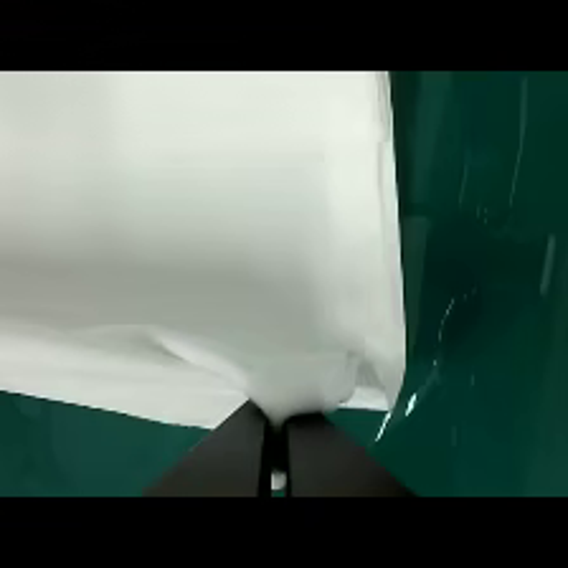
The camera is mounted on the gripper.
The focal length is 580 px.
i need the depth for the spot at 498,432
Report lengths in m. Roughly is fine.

approximately 0.24m

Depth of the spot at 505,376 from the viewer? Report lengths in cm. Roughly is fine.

approximately 23cm

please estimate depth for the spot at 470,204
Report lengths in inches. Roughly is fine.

approximately 8in

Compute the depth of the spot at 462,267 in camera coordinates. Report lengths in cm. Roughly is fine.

approximately 22cm

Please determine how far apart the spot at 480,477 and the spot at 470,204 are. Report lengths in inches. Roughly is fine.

approximately 5in

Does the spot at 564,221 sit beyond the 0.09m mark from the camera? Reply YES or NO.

YES

